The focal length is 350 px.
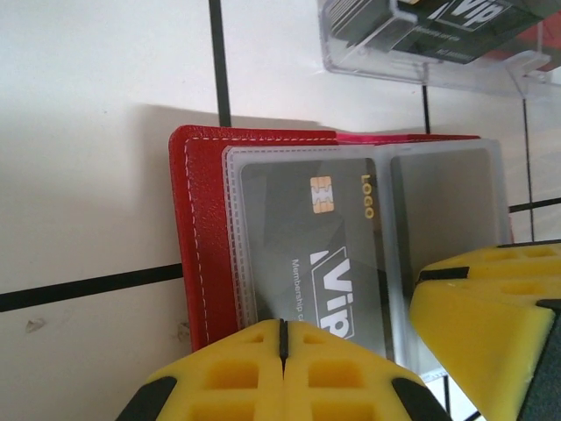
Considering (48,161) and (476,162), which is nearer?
(48,161)

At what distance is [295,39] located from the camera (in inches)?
4.68

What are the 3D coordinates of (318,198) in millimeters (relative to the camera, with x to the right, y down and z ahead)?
(12, -4, 108)

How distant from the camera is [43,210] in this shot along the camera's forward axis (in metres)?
0.080

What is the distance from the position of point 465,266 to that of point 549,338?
0.041 meters

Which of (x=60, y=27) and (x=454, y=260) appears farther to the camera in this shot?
(x=454, y=260)

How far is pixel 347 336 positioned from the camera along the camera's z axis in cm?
11.3

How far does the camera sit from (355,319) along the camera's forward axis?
115 mm

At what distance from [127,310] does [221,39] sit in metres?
0.082

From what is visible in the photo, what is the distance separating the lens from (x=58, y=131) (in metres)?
0.081

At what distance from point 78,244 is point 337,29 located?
0.109m

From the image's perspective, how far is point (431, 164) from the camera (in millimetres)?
134

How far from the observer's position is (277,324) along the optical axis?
0.286 ft

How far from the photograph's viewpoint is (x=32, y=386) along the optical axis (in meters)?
0.078

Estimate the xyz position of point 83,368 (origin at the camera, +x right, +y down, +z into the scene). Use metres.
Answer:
(-0.047, 0.038, 0.083)

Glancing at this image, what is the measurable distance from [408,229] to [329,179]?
4.1cm

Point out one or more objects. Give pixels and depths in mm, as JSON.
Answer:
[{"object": "card holder", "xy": [188, 228], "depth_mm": 87}]

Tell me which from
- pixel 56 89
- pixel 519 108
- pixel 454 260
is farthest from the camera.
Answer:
pixel 519 108
